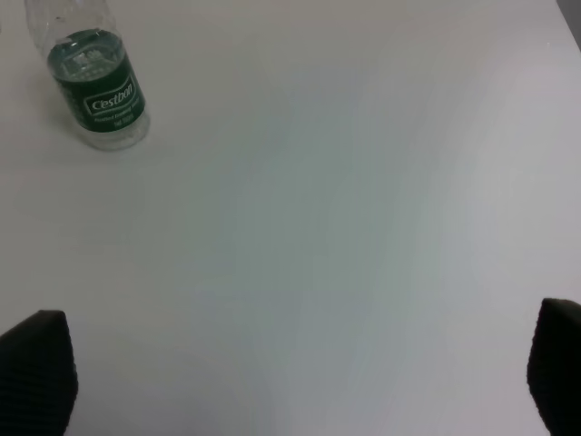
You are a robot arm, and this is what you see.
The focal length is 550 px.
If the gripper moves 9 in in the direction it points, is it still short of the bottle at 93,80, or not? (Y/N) Y.
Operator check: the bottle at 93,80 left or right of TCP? It's left for the bottle at 93,80.
